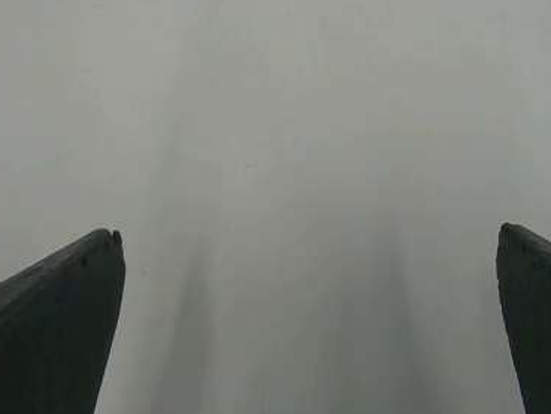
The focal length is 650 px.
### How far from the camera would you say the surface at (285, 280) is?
Depth: 20.6 centimetres.

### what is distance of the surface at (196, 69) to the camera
Approximately 23.9 centimetres.

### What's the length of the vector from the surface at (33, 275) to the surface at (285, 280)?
The distance is about 10.3 centimetres.

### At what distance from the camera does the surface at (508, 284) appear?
I'd say 13.8 centimetres.

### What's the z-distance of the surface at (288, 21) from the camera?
Maybe 24.6 centimetres.

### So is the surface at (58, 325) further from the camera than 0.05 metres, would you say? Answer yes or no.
Yes.

